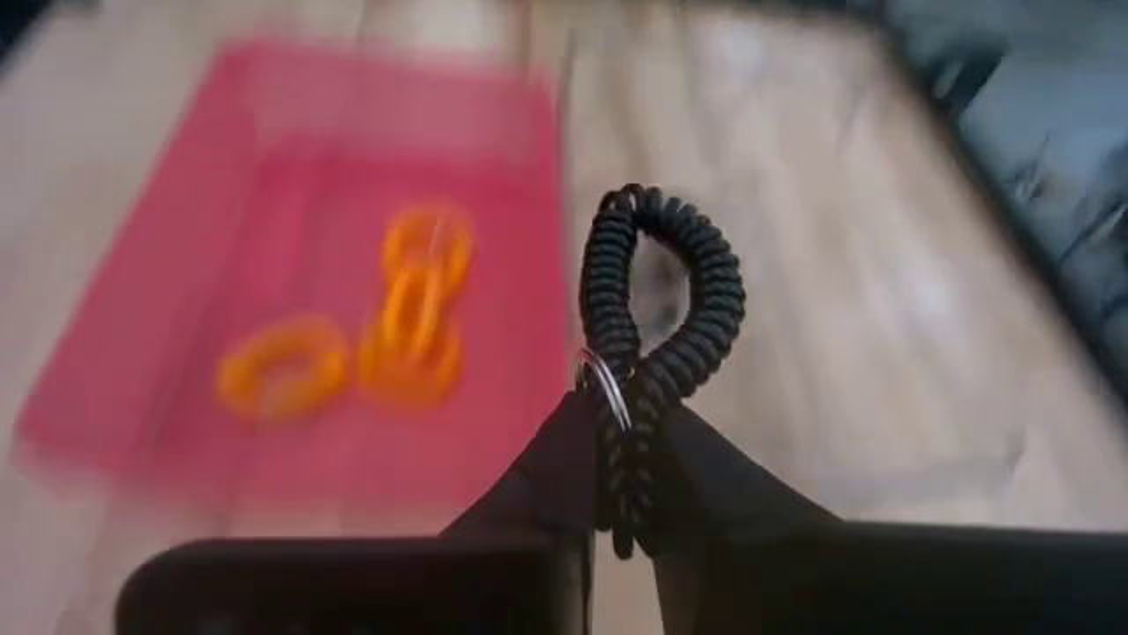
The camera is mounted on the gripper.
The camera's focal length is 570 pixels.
Question: If the two vertical halves of the frame changed places, would the orange keychain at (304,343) be found to the left of the centre line?
Answer: No.

Question: If one were laid flat on top of the other, which could completely hide the other from above, the orange keychain or the red tray at (326,138)?
Answer: The red tray.

Question: Suppose the image is cut in two down the middle and only the right piece is saved. Is the orange keychain in the saved piece?
Answer: No.

Question: Suppose a gap were cut just big enough for the orange keychain to drop through. Could the red tray at (326,138) be dropped through it?
Answer: No.

